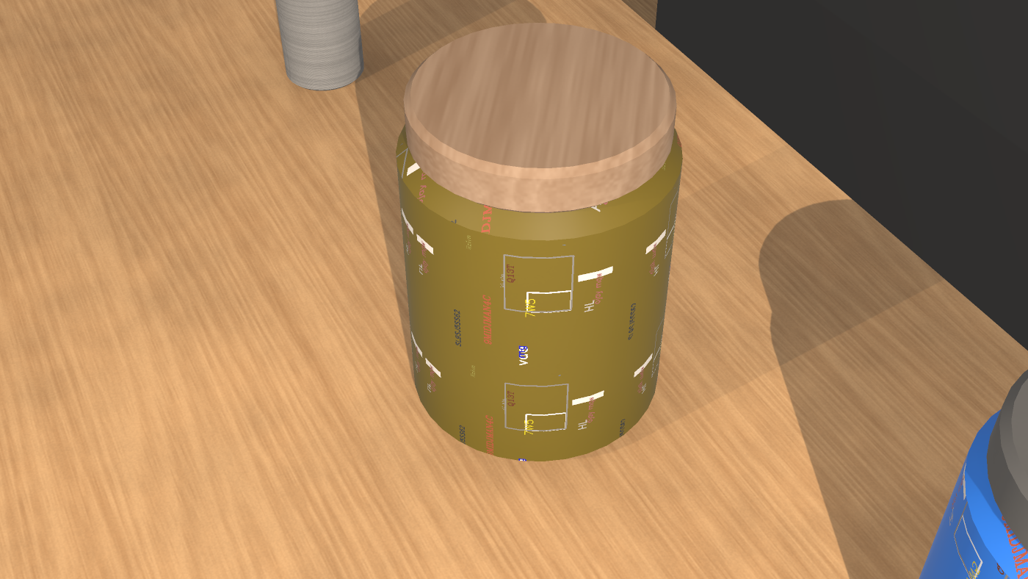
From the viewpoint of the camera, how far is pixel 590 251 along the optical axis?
333 millimetres

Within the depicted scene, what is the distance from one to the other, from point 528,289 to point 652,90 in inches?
2.59

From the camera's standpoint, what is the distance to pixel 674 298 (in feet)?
1.490

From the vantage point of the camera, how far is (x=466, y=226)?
0.331 meters

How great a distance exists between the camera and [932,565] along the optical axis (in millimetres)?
305

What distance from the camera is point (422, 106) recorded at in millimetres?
338

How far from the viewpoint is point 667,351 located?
1.424 feet

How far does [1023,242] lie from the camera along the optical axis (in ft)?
2.417

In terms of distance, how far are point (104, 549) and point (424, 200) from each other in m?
0.148

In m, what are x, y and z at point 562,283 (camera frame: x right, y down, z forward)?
(0.014, -0.002, 0.339)

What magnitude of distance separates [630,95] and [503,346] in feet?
0.264

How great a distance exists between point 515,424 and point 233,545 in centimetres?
9.4

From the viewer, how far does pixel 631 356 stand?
0.373 meters

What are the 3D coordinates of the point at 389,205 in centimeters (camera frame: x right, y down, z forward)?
(-5.0, -3.4, 49.5)

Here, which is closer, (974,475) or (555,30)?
(974,475)

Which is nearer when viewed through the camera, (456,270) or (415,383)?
(456,270)

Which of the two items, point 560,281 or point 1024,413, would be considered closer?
point 1024,413

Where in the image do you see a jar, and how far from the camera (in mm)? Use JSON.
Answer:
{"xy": [537, 236], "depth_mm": 327}
